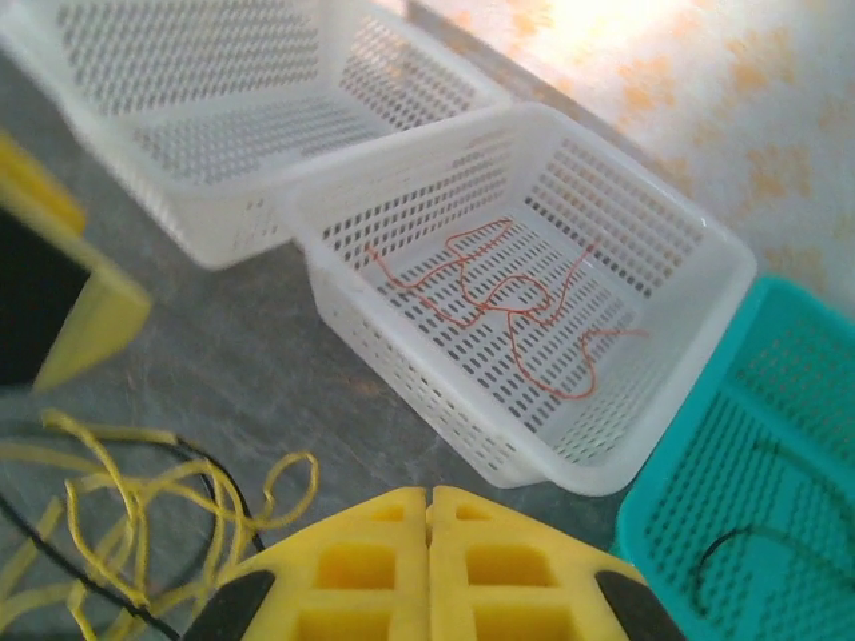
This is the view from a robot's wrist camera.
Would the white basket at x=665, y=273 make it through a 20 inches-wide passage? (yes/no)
yes

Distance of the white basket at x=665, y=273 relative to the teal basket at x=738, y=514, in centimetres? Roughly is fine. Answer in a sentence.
A string stretched from the teal basket at x=738, y=514 to the white basket at x=665, y=273 would measure 22 centimetres.

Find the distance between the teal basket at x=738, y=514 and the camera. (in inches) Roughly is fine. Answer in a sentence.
The teal basket at x=738, y=514 sits 16 inches from the camera.

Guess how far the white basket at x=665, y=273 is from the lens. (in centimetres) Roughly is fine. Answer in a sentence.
The camera sees the white basket at x=665, y=273 at a depth of 50 centimetres.

